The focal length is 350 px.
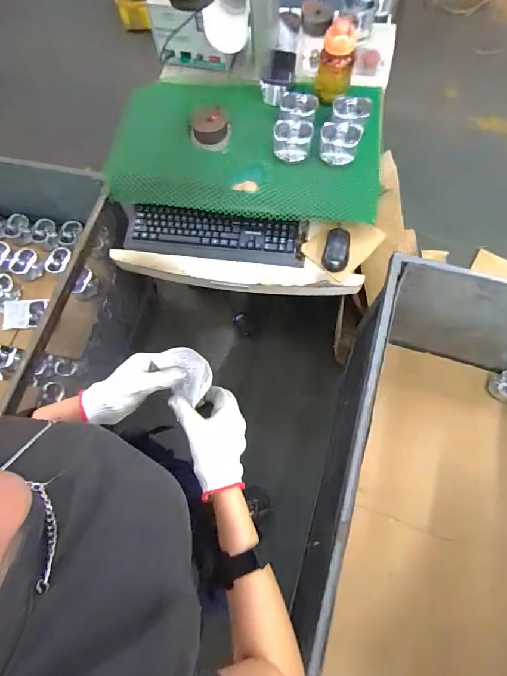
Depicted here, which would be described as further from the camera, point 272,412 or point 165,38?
point 272,412

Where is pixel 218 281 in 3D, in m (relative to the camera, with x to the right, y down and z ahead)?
(-0.088, -0.143, 0.888)

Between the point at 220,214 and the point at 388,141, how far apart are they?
4.091 feet

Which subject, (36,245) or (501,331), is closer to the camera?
(501,331)

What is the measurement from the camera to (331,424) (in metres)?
1.398

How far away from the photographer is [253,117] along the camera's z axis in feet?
3.108

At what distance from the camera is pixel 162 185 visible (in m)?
0.924

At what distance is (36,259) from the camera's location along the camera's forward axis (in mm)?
1211

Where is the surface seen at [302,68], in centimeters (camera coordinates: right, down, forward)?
(14.1, -77.0, 101.1)

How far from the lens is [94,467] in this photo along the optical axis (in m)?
0.307

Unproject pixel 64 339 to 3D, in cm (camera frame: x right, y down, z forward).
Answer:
(-60.8, 0.5, 113.4)

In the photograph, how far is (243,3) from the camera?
922 millimetres

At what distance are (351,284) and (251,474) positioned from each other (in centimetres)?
86.1

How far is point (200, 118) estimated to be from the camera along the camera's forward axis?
918 mm

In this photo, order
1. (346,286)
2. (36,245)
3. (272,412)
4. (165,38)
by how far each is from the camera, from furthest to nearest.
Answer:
(272,412), (36,245), (165,38), (346,286)

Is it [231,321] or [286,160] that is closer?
[286,160]

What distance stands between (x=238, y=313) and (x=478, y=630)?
4.479ft

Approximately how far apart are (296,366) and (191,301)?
55.3cm

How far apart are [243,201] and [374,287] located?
584 millimetres

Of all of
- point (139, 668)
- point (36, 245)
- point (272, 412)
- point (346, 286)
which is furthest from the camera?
point (272, 412)

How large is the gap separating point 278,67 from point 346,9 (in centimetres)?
21.7

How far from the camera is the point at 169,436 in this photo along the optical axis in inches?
25.36

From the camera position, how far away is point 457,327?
108.2 cm
